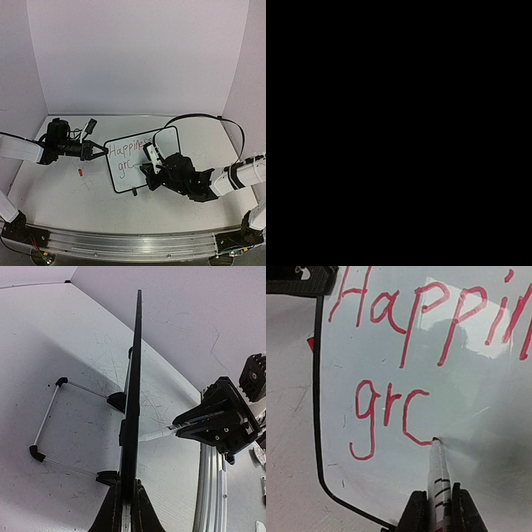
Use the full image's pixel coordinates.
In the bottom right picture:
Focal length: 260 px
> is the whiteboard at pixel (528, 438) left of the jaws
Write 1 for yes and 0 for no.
0
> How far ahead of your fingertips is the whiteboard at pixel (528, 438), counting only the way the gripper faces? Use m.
0.036m
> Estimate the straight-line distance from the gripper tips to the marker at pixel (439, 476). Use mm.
11mm
